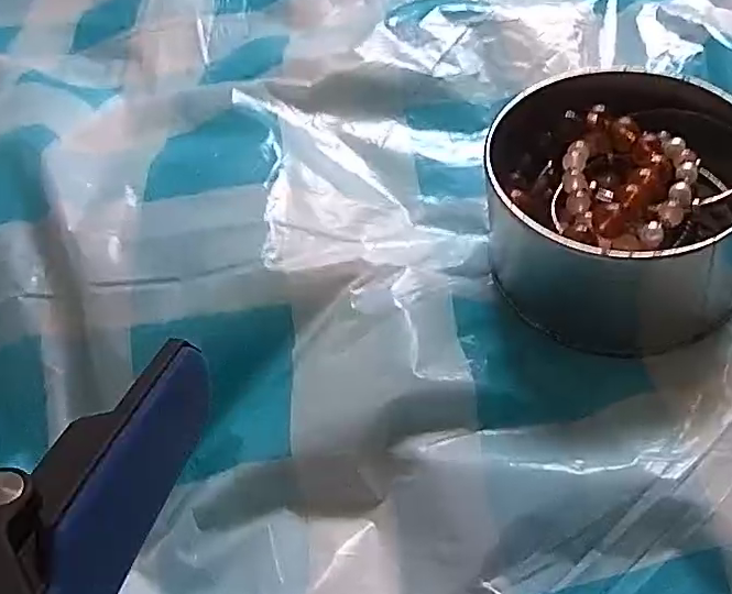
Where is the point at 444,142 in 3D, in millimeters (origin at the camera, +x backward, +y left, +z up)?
(-285, -33, 66)

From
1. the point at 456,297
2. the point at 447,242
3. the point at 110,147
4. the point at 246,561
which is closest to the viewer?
the point at 246,561

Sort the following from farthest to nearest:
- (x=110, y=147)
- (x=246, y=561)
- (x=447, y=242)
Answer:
1. (x=110, y=147)
2. (x=447, y=242)
3. (x=246, y=561)

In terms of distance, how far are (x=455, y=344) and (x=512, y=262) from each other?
1.28 inches

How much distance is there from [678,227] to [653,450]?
2.89 inches

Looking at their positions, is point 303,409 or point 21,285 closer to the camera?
point 303,409

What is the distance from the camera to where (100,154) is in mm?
279

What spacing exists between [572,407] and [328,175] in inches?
5.15

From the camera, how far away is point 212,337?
223 millimetres

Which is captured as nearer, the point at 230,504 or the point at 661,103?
the point at 230,504

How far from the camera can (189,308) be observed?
226 millimetres

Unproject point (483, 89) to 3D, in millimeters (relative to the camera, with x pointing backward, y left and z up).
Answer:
(-299, -54, 95)

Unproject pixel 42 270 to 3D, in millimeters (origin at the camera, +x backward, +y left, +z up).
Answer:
(-245, 127, 5)

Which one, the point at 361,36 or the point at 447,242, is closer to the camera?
the point at 447,242

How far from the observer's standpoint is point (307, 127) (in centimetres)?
28.3

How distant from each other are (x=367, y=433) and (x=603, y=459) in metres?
0.069

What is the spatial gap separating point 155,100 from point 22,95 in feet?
0.266

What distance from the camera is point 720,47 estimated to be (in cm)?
27.4

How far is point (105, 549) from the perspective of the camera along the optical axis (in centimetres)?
8.4

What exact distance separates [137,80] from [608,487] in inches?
13.66

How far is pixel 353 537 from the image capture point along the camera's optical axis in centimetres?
19.4

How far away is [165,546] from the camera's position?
207mm

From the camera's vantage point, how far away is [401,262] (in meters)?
0.234
